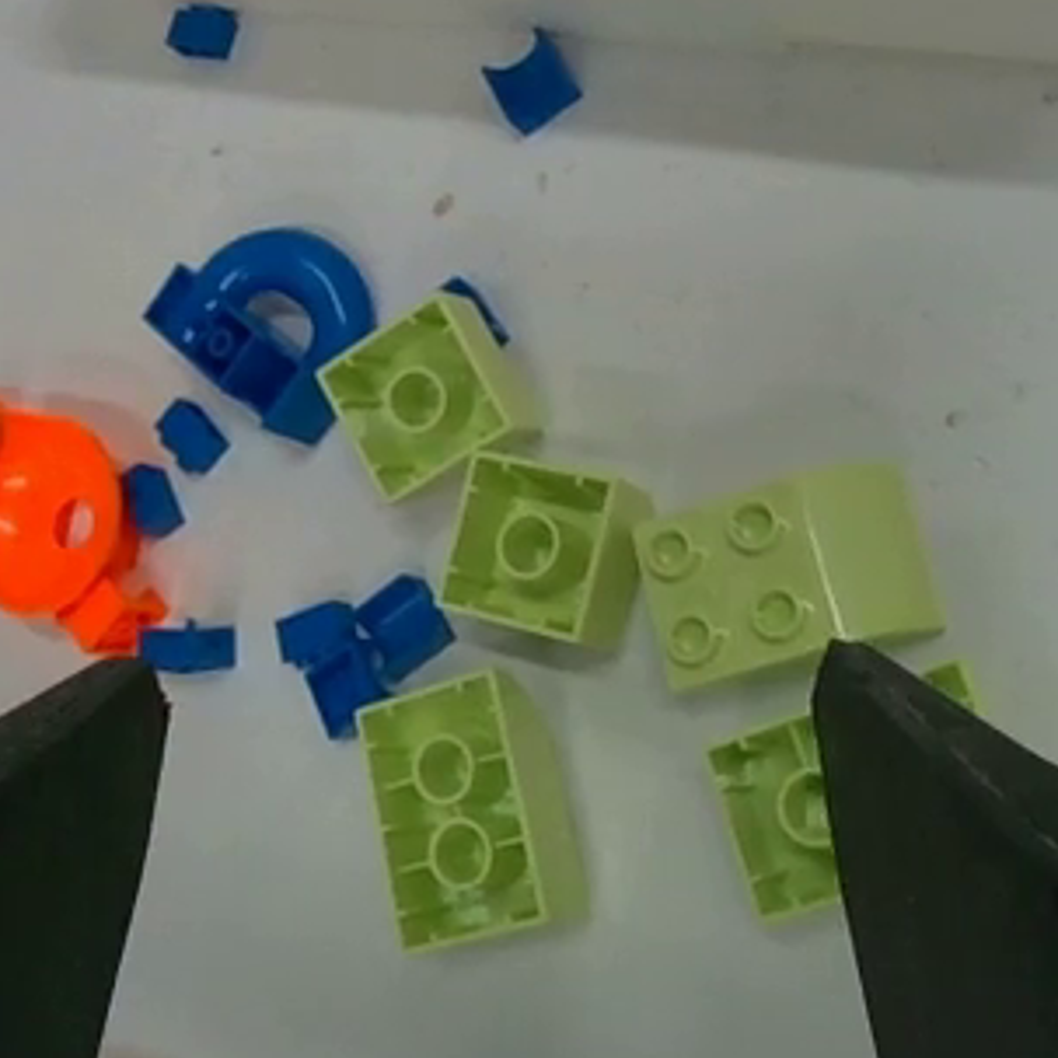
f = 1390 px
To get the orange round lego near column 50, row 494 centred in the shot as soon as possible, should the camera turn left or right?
left
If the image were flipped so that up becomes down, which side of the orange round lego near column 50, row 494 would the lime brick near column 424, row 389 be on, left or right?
right
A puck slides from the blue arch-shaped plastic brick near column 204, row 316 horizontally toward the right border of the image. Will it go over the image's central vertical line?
yes
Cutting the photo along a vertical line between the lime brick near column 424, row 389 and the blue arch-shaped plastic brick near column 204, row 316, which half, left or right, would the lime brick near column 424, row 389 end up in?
right
